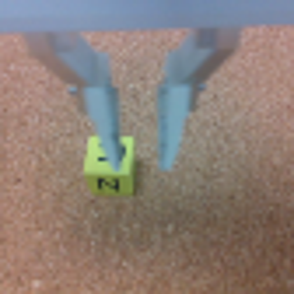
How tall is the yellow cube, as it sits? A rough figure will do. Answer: Its top is 35 mm up.
